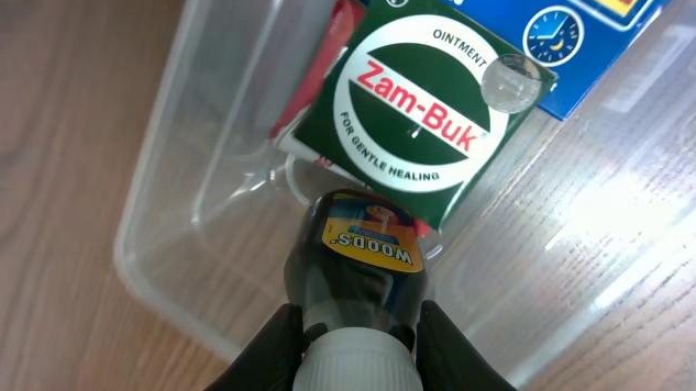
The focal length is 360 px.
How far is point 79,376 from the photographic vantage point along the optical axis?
1.031ft

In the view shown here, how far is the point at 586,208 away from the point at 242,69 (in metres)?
0.195

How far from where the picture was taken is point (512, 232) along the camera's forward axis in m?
0.189

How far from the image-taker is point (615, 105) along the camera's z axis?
0.162m

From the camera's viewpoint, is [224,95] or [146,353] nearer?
[224,95]

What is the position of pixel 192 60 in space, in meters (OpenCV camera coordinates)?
(-0.088, -0.077, 0.202)

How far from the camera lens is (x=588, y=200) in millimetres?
176

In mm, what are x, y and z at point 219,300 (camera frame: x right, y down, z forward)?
(-90, 74, 251)

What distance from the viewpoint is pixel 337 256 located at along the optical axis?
11.3 cm

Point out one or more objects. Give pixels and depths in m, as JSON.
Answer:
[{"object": "blue box", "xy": [584, 46], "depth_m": 0.130}, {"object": "green Zam-Buk box", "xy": [418, 118], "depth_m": 0.115}]

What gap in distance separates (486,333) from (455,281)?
0.125 feet

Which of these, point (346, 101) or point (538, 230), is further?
point (538, 230)

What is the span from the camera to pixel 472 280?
203 millimetres

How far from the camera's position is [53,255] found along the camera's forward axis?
10.88 inches

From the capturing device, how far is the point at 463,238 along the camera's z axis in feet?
0.645

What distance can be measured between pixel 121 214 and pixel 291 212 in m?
0.129

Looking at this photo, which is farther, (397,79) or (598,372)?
(598,372)

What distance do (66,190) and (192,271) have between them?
0.109 m
